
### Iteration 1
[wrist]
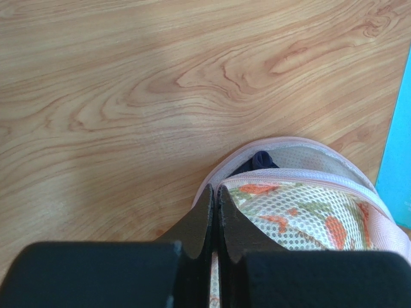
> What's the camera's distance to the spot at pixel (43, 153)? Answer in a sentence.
That's 17.3 centimetres.

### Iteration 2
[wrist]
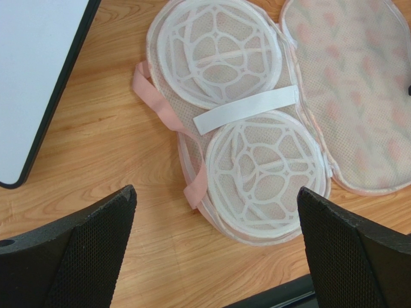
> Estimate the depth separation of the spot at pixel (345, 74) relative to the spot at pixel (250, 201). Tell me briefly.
5.3 centimetres, approximately.
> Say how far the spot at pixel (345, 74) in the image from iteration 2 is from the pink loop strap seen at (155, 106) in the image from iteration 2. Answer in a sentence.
I get 26.3 centimetres.
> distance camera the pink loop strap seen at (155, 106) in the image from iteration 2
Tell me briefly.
Looks like 32.0 centimetres.
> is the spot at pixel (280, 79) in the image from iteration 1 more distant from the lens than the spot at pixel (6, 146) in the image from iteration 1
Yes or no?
Yes.
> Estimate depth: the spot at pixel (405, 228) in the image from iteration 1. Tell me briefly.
Around 31.7 centimetres.
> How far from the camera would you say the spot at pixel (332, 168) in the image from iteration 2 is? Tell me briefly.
Roughly 35.1 centimetres.
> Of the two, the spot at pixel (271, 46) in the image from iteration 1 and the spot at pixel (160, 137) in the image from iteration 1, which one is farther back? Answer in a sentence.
I think the spot at pixel (271, 46) in the image from iteration 1.
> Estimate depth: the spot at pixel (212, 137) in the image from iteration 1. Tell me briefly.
21.5 centimetres.
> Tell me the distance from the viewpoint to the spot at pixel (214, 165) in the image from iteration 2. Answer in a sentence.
It's 31.3 centimetres away.
